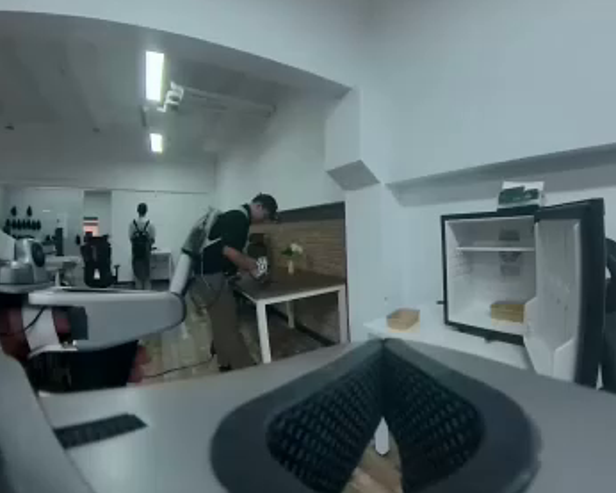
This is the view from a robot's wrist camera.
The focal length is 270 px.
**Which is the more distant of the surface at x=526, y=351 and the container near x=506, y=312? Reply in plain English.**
It would be the container near x=506, y=312.

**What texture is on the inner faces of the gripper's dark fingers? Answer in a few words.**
A grid of small raised bumps

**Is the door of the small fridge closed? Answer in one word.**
No

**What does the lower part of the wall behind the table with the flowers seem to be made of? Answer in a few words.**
Brick

